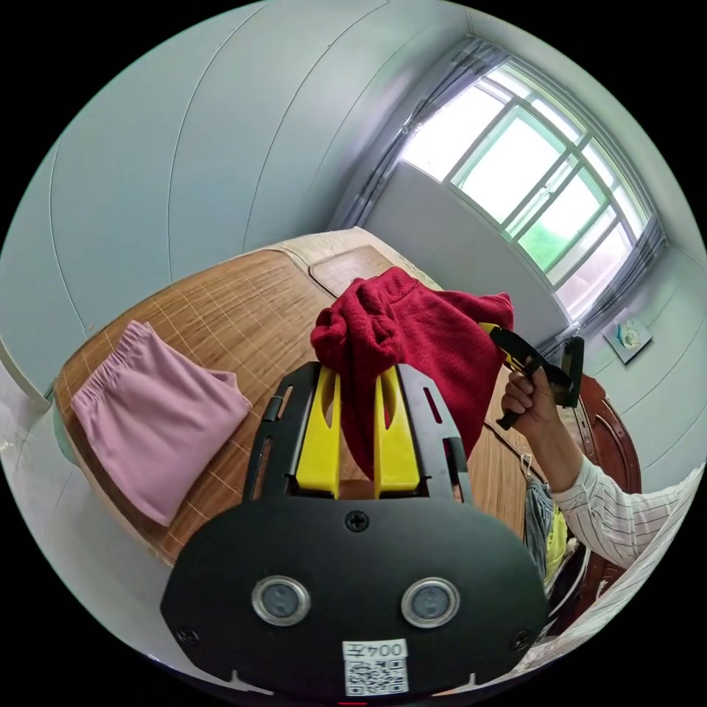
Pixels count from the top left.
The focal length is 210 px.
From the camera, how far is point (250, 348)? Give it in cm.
Around 48cm
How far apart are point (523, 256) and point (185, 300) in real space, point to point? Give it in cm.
Around 278cm
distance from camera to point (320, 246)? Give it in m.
Around 0.94m
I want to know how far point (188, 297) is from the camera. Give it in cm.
Around 46cm
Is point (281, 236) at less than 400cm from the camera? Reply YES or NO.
YES
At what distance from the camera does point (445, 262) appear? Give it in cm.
Around 210cm
